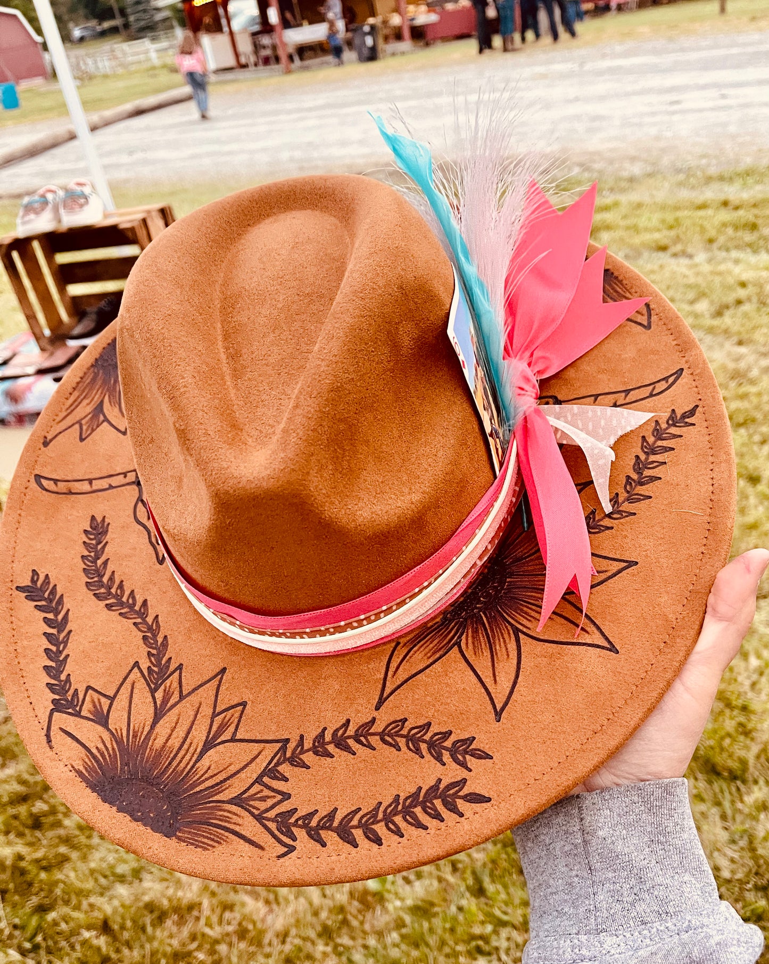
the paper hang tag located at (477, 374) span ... 0.095 metres
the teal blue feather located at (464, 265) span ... 0.161 metres
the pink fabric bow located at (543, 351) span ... 0.234 metres
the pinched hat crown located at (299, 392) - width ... 0.187 metres
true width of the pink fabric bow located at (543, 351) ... 0.073 metres
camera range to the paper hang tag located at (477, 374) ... 0.389 metres
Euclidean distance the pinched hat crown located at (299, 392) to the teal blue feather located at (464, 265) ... 0.119 metres
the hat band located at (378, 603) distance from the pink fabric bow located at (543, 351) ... 0.172 metres
